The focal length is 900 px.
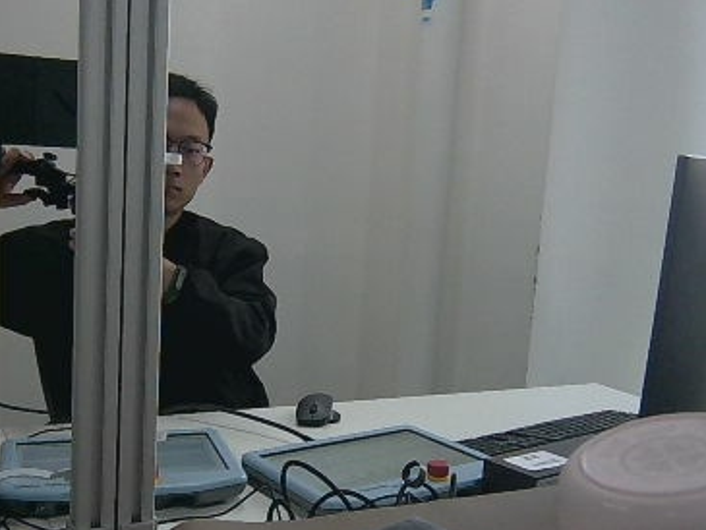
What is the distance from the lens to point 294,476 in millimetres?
1106

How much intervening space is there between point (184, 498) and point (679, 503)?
90.4 cm

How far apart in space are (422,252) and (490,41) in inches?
25.16

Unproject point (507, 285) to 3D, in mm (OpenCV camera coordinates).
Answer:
(433, 59, 2581)

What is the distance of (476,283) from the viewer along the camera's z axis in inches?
105.36

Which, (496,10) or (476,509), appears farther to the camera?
(496,10)

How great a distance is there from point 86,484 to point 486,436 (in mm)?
829

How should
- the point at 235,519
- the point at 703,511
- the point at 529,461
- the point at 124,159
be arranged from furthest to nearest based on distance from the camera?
1. the point at 529,461
2. the point at 235,519
3. the point at 124,159
4. the point at 703,511

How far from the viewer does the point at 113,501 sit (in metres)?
0.68

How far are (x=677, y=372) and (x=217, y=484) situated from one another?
550mm

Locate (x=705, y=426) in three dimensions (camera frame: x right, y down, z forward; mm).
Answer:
(93, 43, 246)

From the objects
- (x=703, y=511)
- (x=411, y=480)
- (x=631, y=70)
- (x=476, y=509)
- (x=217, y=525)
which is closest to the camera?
(x=703, y=511)

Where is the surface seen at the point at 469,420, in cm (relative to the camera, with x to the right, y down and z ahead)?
(19.2, 25.9, 150.7)

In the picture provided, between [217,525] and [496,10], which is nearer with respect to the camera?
[217,525]

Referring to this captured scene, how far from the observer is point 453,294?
2.75m

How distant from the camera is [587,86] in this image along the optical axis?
253.4 cm

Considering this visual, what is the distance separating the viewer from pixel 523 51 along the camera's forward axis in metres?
2.56

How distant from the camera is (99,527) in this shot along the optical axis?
2.225 ft

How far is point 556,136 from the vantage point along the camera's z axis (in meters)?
2.49

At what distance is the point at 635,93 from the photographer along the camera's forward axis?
104.01 inches

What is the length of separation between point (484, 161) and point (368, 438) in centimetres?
151.5

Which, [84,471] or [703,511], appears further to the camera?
[84,471]

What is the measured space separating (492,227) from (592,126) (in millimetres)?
382
